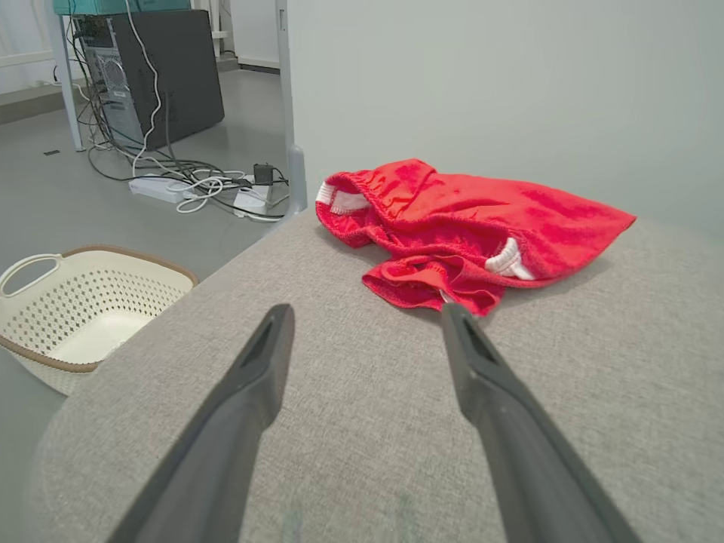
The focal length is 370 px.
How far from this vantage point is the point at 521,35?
58.2cm

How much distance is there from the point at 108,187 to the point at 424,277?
4.797 feet

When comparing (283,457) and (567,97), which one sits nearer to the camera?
(283,457)

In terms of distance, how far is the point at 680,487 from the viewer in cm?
15.1

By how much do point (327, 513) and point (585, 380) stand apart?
0.15 meters

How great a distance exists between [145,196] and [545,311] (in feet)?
4.48

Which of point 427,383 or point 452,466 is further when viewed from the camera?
point 427,383

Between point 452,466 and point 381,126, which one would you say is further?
point 381,126

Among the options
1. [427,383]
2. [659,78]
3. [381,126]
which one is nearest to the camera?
[427,383]

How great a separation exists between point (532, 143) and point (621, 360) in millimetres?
549

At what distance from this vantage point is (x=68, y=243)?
104.1 centimetres

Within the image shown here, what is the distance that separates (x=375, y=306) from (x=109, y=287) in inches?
28.07

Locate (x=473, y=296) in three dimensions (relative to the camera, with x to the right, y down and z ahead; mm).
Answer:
(69, 16, 225)

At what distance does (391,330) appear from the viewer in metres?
0.23

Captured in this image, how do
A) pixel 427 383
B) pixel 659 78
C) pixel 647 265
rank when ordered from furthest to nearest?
pixel 659 78, pixel 647 265, pixel 427 383

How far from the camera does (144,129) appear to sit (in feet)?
4.75

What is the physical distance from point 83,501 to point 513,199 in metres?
0.31

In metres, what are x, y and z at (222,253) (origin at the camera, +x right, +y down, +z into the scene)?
(-0.377, -0.049, 1.015)

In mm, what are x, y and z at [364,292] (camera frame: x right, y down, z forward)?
(2, 15, 261)

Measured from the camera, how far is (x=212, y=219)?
1.16 meters

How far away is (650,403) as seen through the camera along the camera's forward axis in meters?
0.18

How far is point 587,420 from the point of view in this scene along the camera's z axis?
17.7 centimetres

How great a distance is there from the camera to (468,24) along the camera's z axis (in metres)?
0.61
